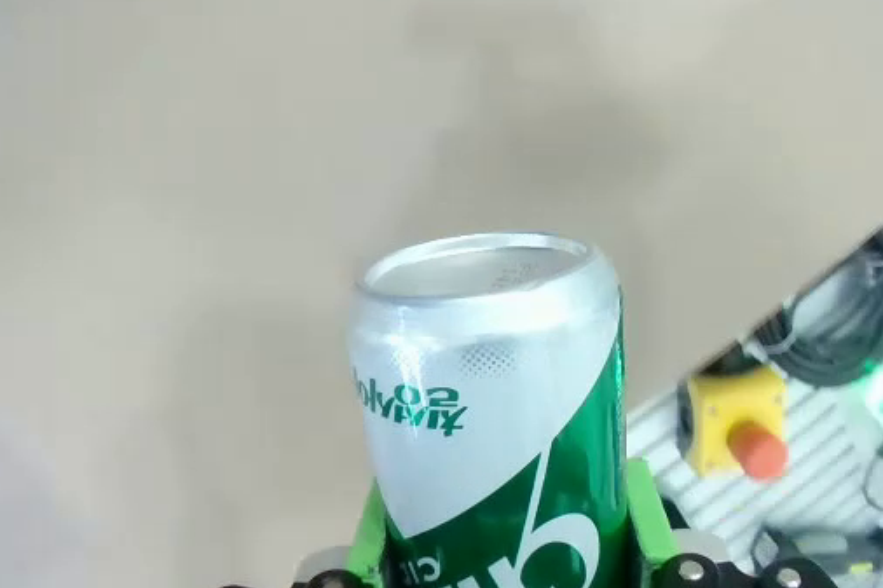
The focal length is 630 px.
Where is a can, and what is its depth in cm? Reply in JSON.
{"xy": [487, 335], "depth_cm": 10.0}
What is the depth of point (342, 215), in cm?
29.9
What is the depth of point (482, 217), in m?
0.306
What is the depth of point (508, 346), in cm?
10.1
